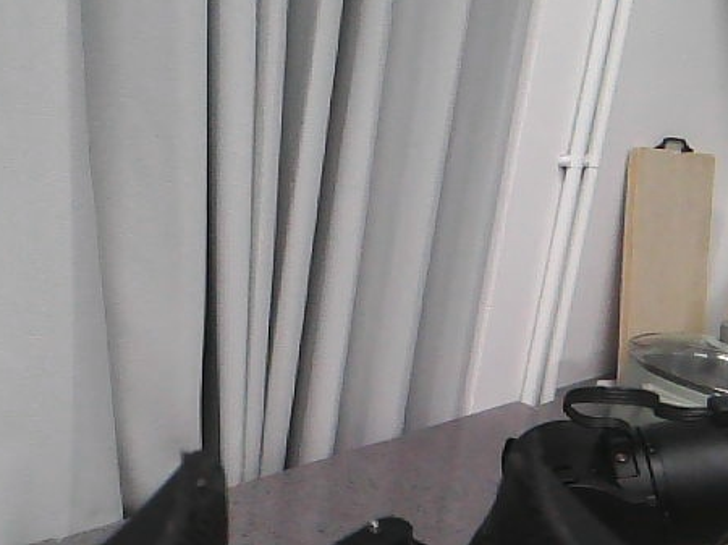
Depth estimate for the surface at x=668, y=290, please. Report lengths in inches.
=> 51.6 in
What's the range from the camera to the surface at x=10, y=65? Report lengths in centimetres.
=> 56.1 cm
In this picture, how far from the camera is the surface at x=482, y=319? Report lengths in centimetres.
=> 104.7 cm
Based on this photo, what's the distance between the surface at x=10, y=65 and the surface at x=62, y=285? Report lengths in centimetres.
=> 16.2 cm
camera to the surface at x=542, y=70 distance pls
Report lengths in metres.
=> 1.008 m
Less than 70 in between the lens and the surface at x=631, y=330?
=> yes
